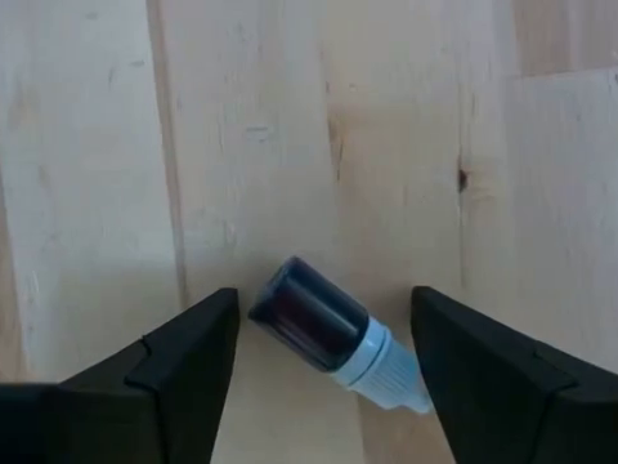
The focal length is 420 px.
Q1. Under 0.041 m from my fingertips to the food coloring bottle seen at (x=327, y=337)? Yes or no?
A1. yes

